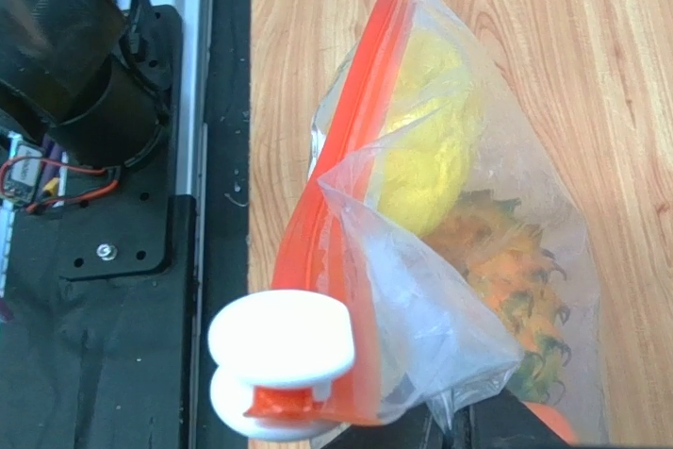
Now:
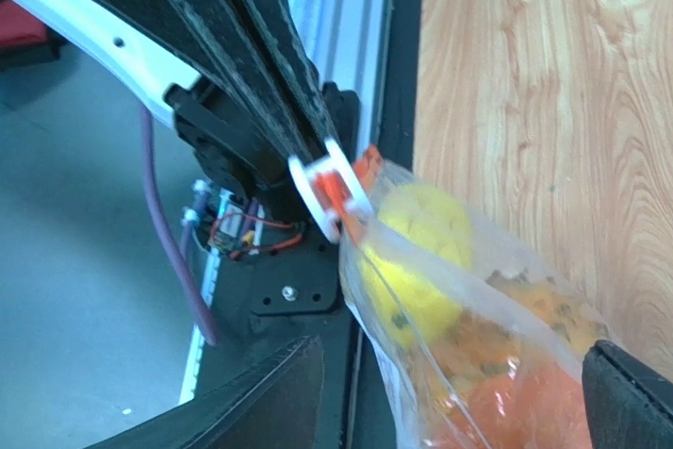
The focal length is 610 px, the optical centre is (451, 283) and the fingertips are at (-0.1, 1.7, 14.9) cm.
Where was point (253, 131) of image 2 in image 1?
[15, 47]
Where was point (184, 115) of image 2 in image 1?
out of view
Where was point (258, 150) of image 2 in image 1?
[28, 74]
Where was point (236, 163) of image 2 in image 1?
[2, 92]
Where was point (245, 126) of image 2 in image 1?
[3, 41]
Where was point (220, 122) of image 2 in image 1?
out of view
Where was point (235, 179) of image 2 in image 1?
[6, 113]
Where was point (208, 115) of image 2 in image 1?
out of view
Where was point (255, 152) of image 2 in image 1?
[25, 76]
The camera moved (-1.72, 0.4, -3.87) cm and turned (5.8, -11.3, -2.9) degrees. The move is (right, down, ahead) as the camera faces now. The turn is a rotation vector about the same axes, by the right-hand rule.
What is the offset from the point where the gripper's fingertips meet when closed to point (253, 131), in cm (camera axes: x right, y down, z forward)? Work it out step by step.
Match in image 1: (15, 47)
Lens distortion: small
Corrected for the turn = (15, 47) rotated by (-5.8, 11.3, 2.9) degrees = (195, 120)
Disparity in x = 195 - 253 = -58 px
Pixels from centre = 195 - 451 = -256 px
Depth = (focal length × move right - pixels from centre × move ahead) / disparity = (610 × (-1.72) - (-256) × (-3.87)) / (-58) = (-1049.2 - 990.72) / (-58) = -2039.92 / (-58) = 35.2 cm
Right of the camera = (x - centre x) × depth / focal length = (253 - 451) × 35.2 / 610 = -11.4 cm
Down from the camera = (y - centre y) × depth / focal length = (131 - 283) × 35.2 / 610 = -8.8 cm
From the fingertips = (right, down, depth) - fingertips = (-11.4, -8.8, 35.2) - (-0.1, 1.7, 14.9) = (-11.3, -10.5, 20.3) cm
Between the fingers? no
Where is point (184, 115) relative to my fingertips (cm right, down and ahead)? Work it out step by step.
Match in image 1: out of view, so can't triangulate
Depth ≈ 34.3 cm
Right of the camera = (x - centre x) × depth / focal length = (184 - 451) × 34.3 / 610 = -15.0 cm
Down from the camera = (y - centre y) × depth / focal length = (115 - 283) × 34.3 / 610 = -9.4 cm
From the fingertips = (right, down, depth) - fingertips = (-15.0, -9.4, 34.3) - (-0.1, 1.7, 14.9) = (-14.9, -11.1, 19.4) cm
Between the fingers? no
